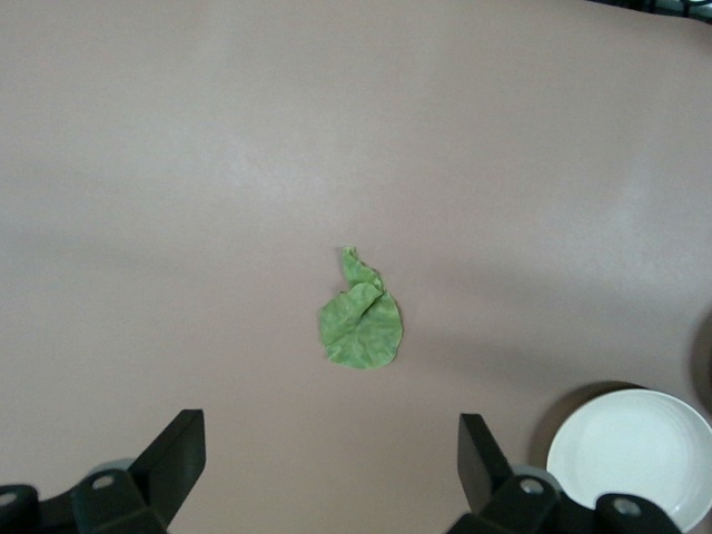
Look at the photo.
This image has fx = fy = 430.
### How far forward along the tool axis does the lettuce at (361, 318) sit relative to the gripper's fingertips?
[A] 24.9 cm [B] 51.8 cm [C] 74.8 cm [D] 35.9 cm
D

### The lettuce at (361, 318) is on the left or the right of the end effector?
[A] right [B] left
A

